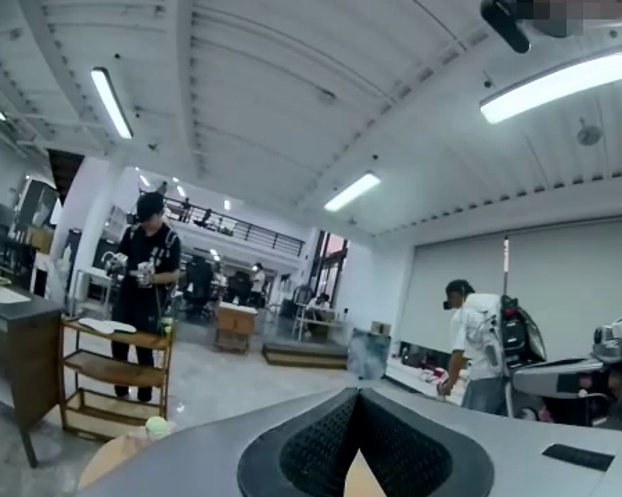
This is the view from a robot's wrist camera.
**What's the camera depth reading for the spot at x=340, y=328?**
About 4.70 meters

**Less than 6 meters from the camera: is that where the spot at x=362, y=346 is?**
Yes

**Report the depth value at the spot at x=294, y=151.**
About 2.65 meters

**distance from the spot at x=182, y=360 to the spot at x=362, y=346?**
About 2.67 meters

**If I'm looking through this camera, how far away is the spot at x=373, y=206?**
About 3.42 meters

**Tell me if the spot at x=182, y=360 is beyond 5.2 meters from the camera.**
No

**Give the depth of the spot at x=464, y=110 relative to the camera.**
About 1.36 meters

